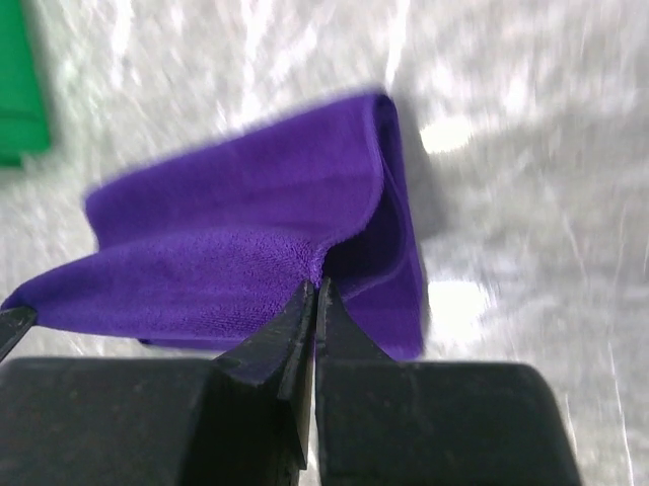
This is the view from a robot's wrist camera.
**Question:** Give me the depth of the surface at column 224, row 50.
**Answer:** Around 11.2 in.

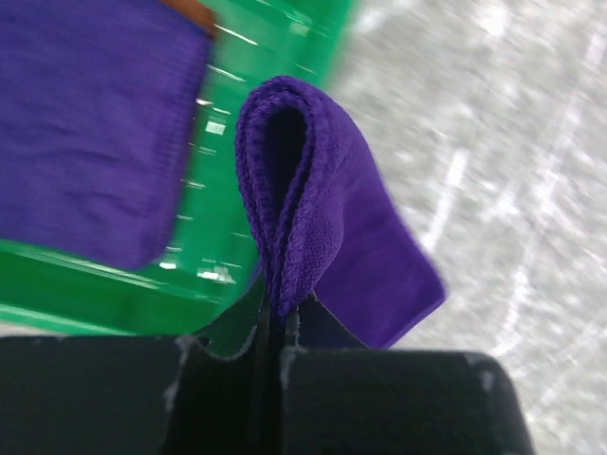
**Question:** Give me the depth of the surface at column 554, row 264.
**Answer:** Around 14.2 in.

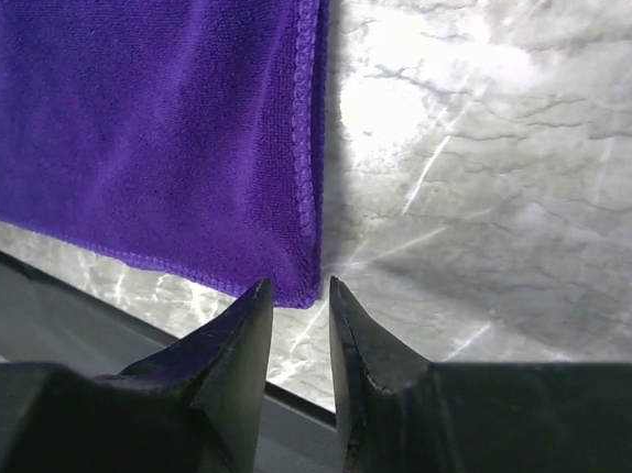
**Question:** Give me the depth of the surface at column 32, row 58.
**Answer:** Around 7.6 in.

